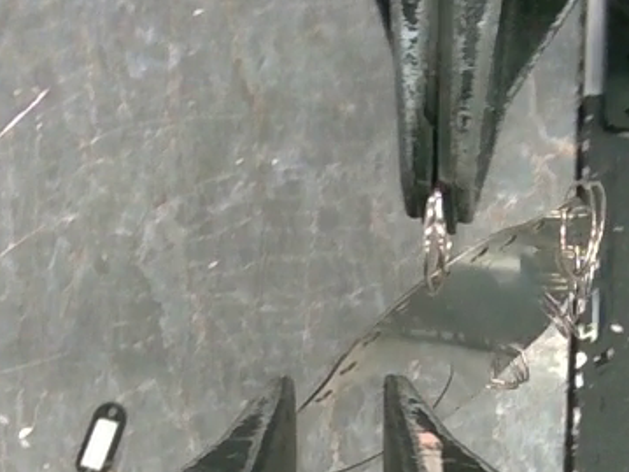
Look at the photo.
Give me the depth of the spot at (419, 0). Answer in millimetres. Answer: That's 124 millimetres.
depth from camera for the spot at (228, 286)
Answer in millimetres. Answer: Looks like 486 millimetres.
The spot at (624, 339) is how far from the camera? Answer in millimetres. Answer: Roughly 434 millimetres from the viewpoint.
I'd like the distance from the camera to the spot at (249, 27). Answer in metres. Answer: The spot at (249, 27) sits about 0.548 metres away.
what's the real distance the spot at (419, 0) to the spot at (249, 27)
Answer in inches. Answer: Around 17.4 inches.
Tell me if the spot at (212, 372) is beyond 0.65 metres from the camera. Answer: nope
